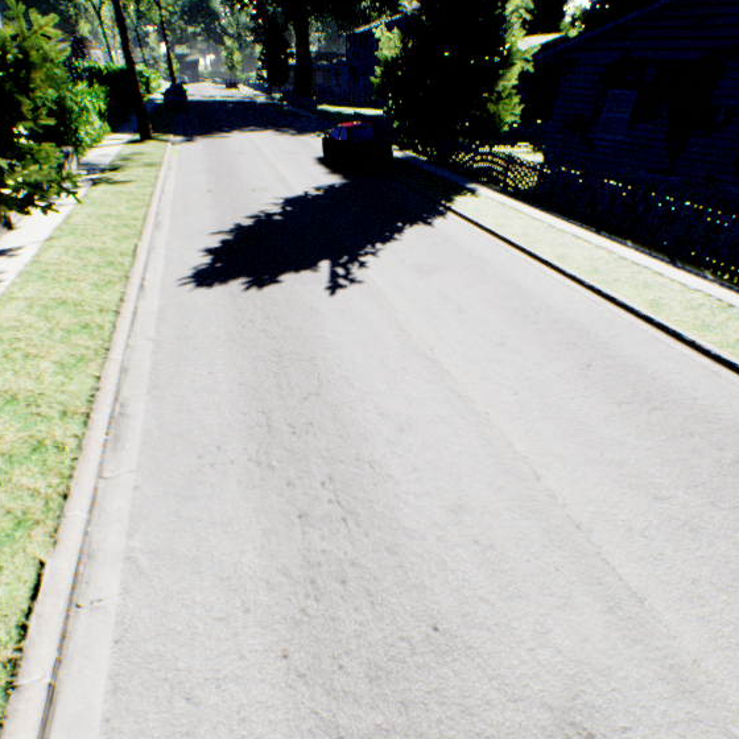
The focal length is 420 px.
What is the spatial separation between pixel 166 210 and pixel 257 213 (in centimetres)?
259

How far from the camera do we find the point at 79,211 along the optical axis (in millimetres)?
11404

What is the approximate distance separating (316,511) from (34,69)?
9.20 m

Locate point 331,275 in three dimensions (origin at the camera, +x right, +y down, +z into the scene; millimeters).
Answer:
(-782, -1973, 8874)

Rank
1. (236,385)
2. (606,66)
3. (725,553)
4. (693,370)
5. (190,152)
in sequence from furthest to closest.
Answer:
(190,152), (606,66), (693,370), (236,385), (725,553)

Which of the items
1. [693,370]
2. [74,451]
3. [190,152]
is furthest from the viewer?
[190,152]

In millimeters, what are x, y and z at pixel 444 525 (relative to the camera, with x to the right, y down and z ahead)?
(709, 1484, 3983)

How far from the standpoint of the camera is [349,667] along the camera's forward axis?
300 centimetres

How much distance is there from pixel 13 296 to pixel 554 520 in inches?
349

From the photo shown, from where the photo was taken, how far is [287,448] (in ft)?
15.6

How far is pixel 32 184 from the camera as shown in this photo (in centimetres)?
918

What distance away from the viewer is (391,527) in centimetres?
395

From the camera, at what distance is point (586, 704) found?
2.87 meters

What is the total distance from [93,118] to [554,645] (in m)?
27.1

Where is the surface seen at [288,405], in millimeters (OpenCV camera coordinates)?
(-1022, 462, 5343)

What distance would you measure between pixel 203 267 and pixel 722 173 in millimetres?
16764

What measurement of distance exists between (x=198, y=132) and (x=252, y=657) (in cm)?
3109

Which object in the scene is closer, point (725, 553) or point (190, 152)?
point (725, 553)

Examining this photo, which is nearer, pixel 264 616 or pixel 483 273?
pixel 264 616

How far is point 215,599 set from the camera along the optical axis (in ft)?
11.0

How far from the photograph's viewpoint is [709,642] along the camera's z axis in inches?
127

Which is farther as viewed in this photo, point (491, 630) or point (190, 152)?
point (190, 152)

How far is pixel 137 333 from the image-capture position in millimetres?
6654
